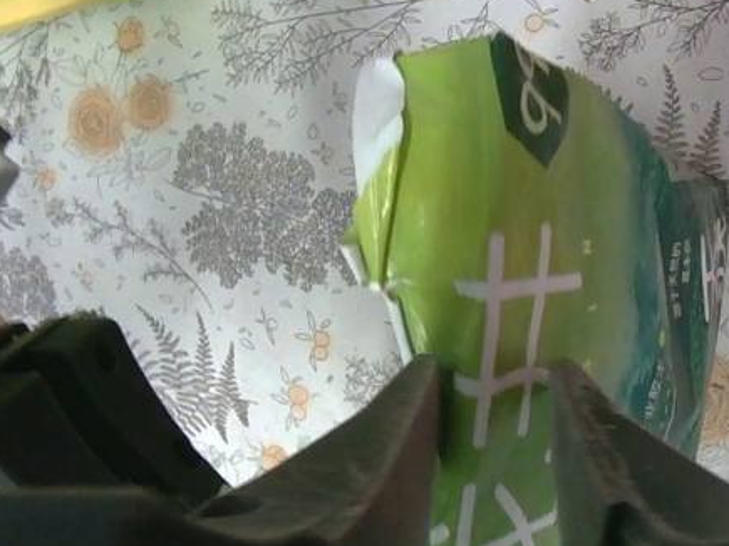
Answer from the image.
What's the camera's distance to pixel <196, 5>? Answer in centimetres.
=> I'd estimate 41.0 centimetres.
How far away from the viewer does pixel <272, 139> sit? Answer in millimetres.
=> Looks like 399 millimetres.
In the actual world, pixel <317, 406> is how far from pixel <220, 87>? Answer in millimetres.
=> Somewhere around 180 millimetres.
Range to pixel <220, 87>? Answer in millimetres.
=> 410 millimetres or so.
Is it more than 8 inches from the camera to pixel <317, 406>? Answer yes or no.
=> Yes
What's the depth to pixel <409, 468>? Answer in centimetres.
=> About 9.7 centimetres.
